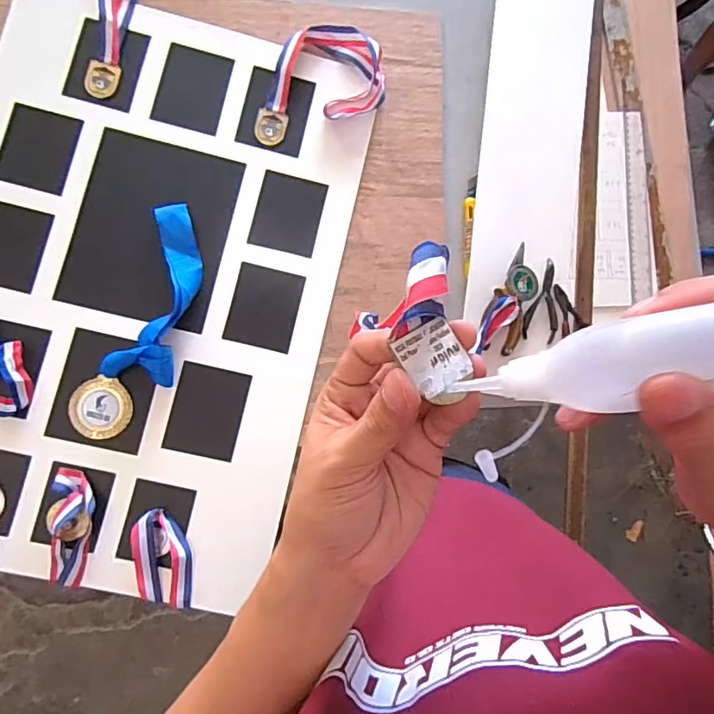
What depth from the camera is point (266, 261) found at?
27.51 inches

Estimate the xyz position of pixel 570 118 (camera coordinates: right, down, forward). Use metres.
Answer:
(0.306, -0.342, 0.754)

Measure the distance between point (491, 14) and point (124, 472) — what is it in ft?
2.66

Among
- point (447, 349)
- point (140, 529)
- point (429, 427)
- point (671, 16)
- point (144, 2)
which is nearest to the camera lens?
point (447, 349)

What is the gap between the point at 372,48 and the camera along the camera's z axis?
2.357 ft

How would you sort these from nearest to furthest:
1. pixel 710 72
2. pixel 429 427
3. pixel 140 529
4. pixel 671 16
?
pixel 429 427 < pixel 140 529 < pixel 671 16 < pixel 710 72

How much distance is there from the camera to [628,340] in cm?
17.9

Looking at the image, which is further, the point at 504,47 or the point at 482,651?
the point at 504,47

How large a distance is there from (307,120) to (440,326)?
0.59m

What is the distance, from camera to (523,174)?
74.0 centimetres

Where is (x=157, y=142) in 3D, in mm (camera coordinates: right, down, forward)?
(-267, -286, 703)

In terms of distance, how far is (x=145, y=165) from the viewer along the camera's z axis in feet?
2.29

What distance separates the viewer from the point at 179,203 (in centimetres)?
68.7

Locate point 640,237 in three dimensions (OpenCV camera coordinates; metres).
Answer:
(0.403, -0.170, 0.747)

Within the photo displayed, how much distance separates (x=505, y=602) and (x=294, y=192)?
1.848 feet

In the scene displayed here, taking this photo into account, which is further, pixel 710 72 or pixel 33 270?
pixel 710 72

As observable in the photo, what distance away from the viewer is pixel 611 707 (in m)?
0.24

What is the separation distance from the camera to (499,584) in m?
0.36

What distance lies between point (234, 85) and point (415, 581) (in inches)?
26.14

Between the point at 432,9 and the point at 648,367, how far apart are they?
30.54 inches

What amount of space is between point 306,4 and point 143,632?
1418 mm

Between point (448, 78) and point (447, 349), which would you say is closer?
point (447, 349)

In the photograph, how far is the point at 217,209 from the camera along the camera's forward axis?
699 millimetres
